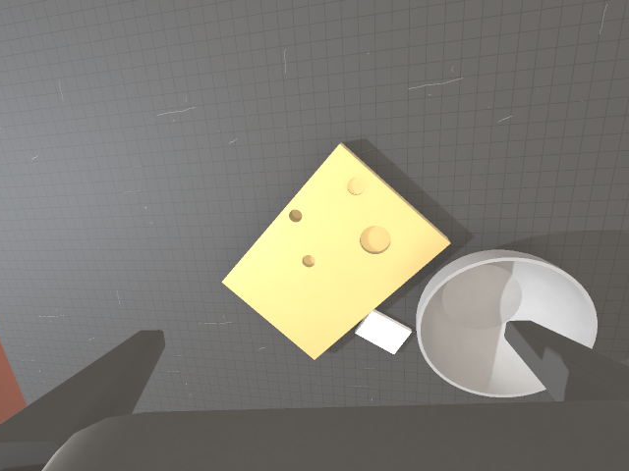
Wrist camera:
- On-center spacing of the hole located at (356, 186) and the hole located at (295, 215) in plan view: 7.2 cm
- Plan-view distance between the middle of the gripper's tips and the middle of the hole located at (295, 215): 7.8 cm
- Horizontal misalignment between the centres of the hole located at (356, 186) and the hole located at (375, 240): 6.1 cm
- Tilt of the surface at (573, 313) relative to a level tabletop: 74 deg
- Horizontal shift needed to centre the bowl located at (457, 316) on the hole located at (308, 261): 19.3 cm
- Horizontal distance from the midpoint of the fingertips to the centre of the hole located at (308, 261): 10.5 cm
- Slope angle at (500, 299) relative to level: 0 deg
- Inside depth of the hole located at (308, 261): 0.7 cm
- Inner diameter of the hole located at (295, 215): 1.5 cm
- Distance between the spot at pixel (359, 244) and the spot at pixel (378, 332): 11.9 cm
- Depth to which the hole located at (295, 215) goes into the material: 1.6 cm
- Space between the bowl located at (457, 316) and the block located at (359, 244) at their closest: 1.4 cm
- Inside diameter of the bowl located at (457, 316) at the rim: 14.3 cm
